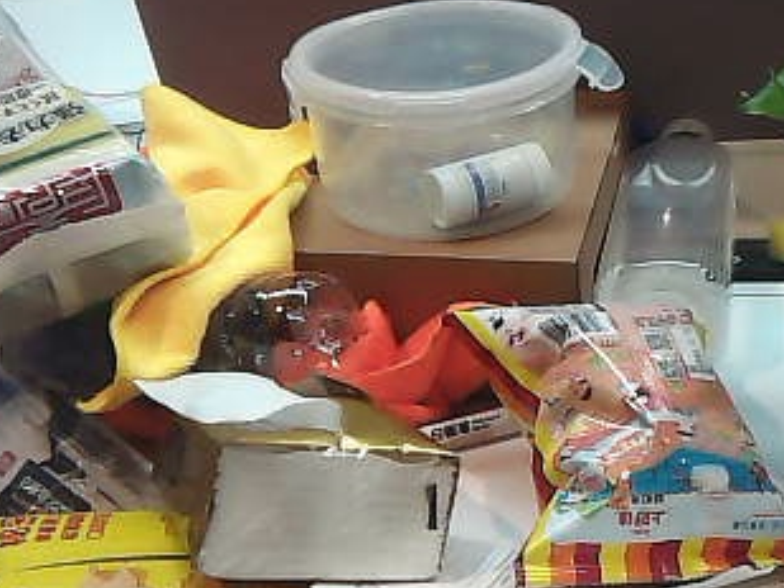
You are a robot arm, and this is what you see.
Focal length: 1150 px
**Question:** Whats the length of the tissue carton @ <346, 500>
Answer in meters. Round it.
**Answer:** ~0.12m.

**Question:** Please tell me the depth of the tissue carton @ <346, 500> as seen from the camera. Answer in meters. Round it.
**Answer:** ~0.46m.

**Question:** Looking at the tissue carton @ <346, 500>, how wide is it (meters)? Round it.
**Answer:** ~0.06m.

